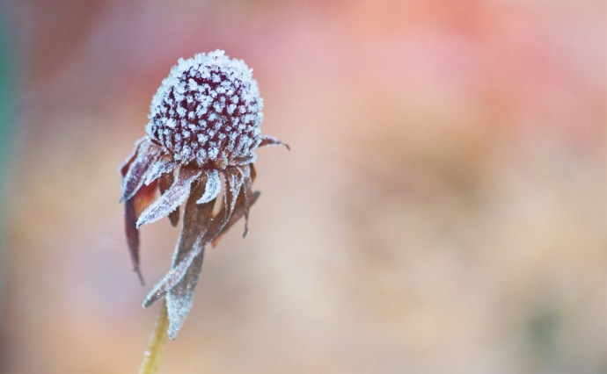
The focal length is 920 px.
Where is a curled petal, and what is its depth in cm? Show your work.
Pixel: (131, 220)
Endpoints: (141, 188), (142, 284)
Apparent span = √((142 − 141)² + (284 − 188)²) = 96 px
Physical span ≈ 1.5 cm
Distance from the camera = focal length × physical span / apparent span = 920 × 1.5 / 96 = 14.4 cm
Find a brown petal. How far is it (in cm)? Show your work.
Pixel: (186, 248)
Endpoints: (147, 305), (203, 184)
Apparent span = √((203 − 147)² + (305 − 184)²) = 133 px
Physical span ≈ 1.9 cm
Distance from the camera = focal length × physical span / apparent span = 920 × 1.9 / 133 = 13.1 cm
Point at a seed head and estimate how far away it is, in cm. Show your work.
Pixel: (208, 111)
Endpoints: (195, 161), (223, 51)
Apparent span = √((223 − 195)² + (161 − 51)²) = 114 px
Physical span ≈ 1.6 cm
Distance from the camera = focal length × physical span / apparent span = 920 × 1.6 / 114 = 12.9 cm
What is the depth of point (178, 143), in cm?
13.1
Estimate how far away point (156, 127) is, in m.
0.13
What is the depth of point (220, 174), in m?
0.13
